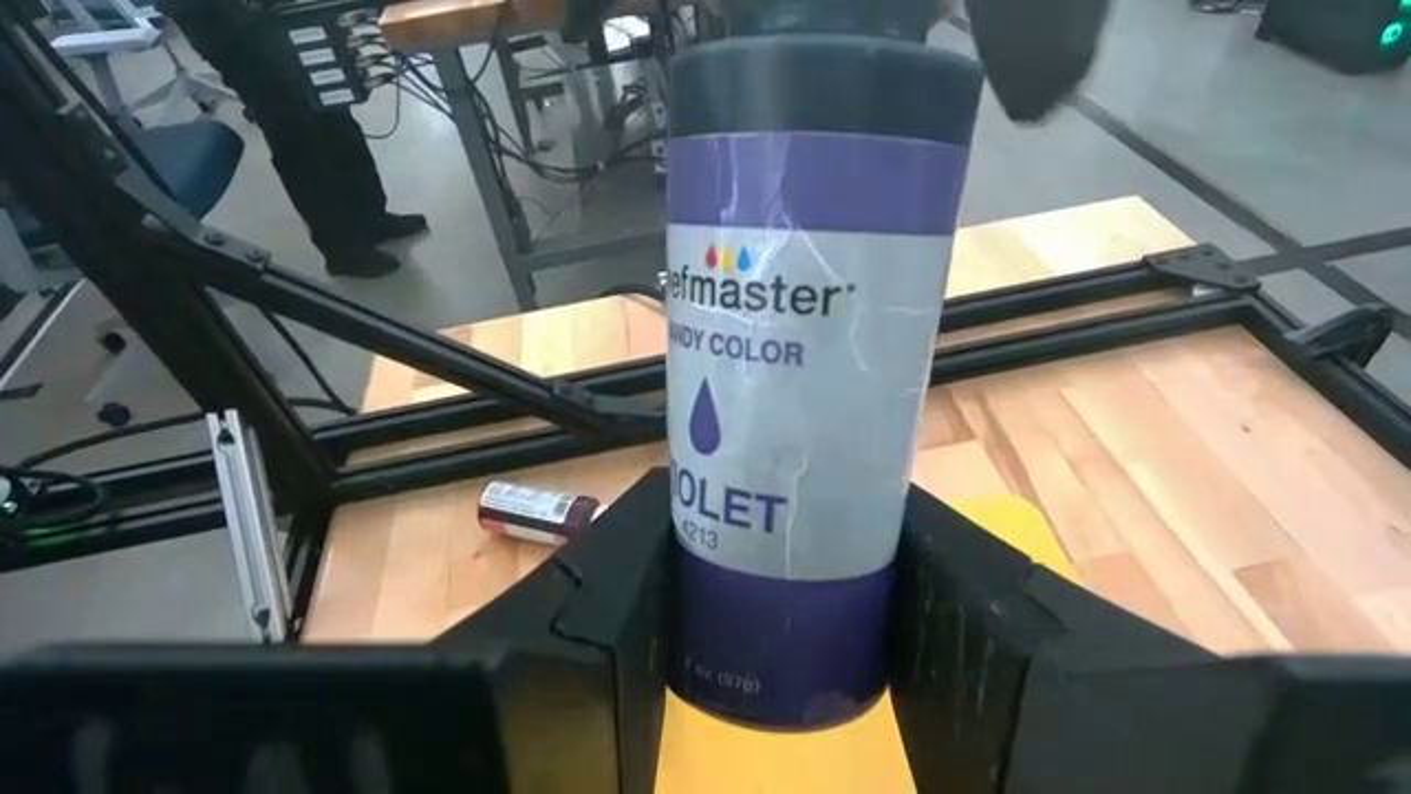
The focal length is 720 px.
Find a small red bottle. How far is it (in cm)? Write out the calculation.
Position in the image: (534, 508)
Edges: (531, 542), (541, 488)
Size in pixels = √((541 - 531)² + (542 - 488)²) = 55 px
Physical size ≈ 3.6 cm
Depth = focal length × physical size / size in pixels = 720 × 3.6 / 55 = 47.1 cm
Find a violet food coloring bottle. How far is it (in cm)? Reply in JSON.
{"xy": [810, 376], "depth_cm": 7.3}
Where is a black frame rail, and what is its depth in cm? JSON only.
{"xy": [444, 376], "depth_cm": 47.0}
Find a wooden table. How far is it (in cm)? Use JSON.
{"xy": [1147, 444], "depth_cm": 48.6}
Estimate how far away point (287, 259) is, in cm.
241.8
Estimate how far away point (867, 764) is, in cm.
36.4
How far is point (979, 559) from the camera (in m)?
0.076
